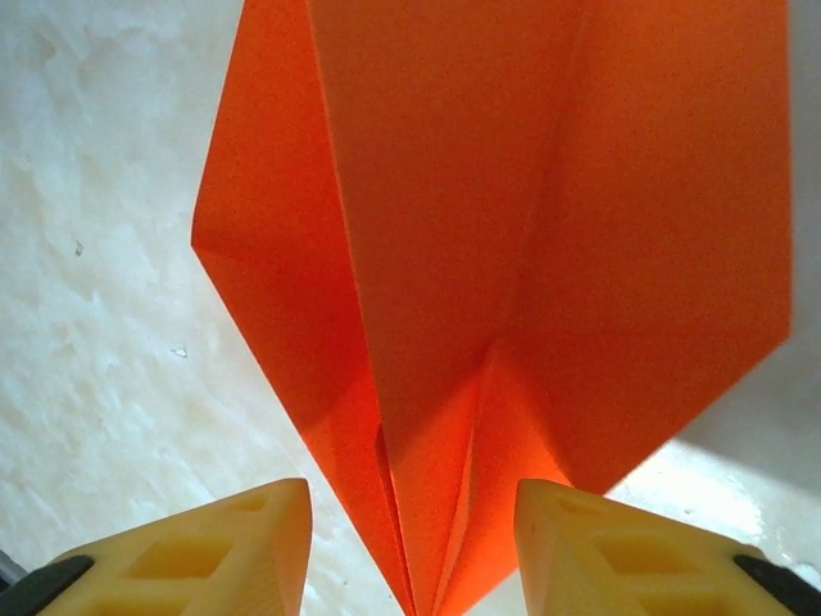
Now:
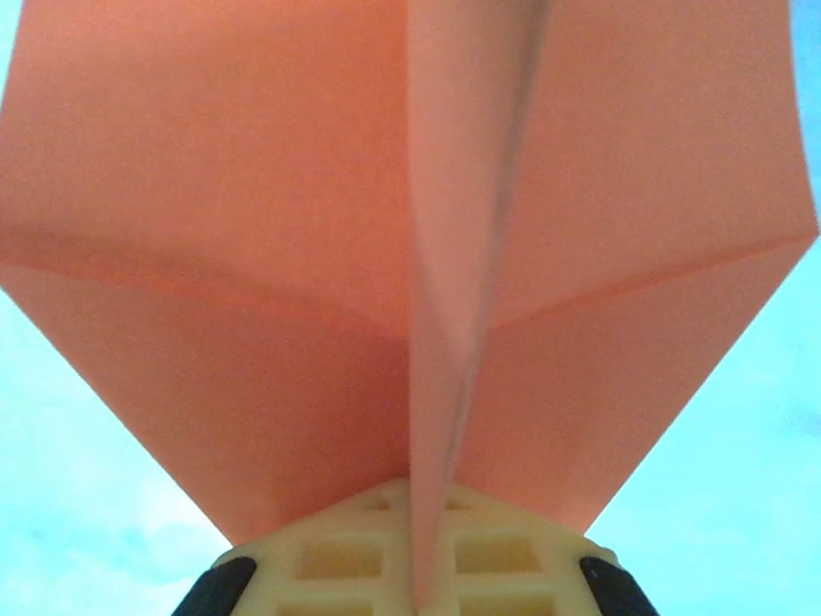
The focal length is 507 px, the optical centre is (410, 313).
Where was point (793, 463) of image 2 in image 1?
out of view
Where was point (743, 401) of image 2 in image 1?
out of view
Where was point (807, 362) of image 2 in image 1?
out of view
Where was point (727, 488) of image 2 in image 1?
out of view
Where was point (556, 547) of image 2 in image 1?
on the gripper
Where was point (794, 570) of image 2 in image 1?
out of view
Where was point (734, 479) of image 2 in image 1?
out of view
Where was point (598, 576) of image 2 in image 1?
on the gripper
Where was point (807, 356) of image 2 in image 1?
out of view
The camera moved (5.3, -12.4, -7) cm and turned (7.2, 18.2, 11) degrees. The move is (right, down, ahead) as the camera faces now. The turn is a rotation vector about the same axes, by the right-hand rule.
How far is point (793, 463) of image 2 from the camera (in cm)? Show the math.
Match in image 1: out of view, so can't triangulate
Estimated depth ≈ 15.3 cm
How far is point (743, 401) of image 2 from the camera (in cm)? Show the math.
Match in image 1: out of view, so can't triangulate
Estimated depth ≈ 15.1 cm
